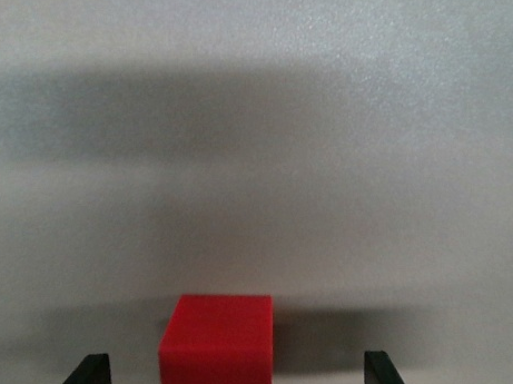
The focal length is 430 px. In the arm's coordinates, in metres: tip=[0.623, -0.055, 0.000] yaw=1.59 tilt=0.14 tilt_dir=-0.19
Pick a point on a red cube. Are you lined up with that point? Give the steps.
Red cube: pixel (215, 352)
Going straight down, the gripper lands at: (238, 359)
Offset right in the picture ≈ -0.005 m
Offset up in the picture ≈ 0.021 m
Picture right, in the arm's axes = (cos(yaw), sin(yaw)) = (cos(1.59), sin(1.59)) = (-0.019, 1.000)
Picture up, in the arm's axes = (-sin(yaw), cos(yaw)) = (-1.000, -0.019)
Move = offset right * picture right + offset up * picture up = -0.005 * (-0.019, 1.000) + 0.021 * (-1.000, -0.019) = (-0.021, -0.005) m
Target = tip + move = (0.623, -0.055) + (-0.021, -0.005) = (0.602, -0.060) m
Length of the move = sqrt((-0.021)^2 + (-0.005)^2) = 0.022 m
Lined up (within 0.02 m)? 0.022 >= 0.02, so no
